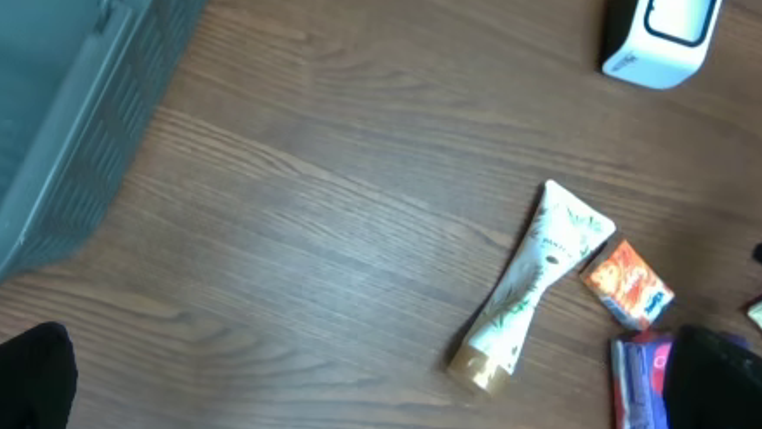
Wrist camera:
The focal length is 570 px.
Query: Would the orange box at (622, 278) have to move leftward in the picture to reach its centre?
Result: yes
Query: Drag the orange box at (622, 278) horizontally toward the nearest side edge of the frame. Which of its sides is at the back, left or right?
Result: left
